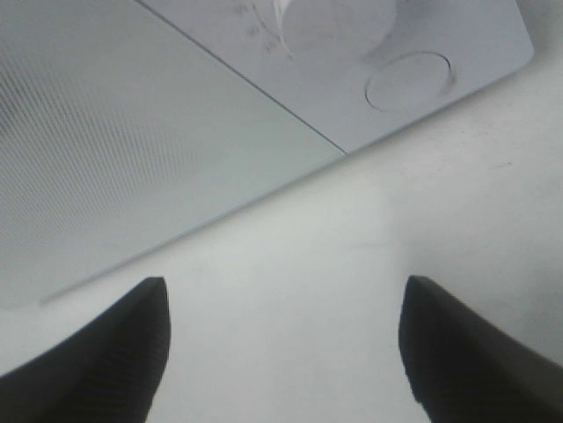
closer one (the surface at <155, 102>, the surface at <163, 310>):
the surface at <163, 310>
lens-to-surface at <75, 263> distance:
12.0 inches
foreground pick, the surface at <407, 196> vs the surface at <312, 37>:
the surface at <312, 37>
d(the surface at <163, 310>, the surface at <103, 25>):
3.7 inches
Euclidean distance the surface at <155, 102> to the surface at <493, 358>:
5.8 inches
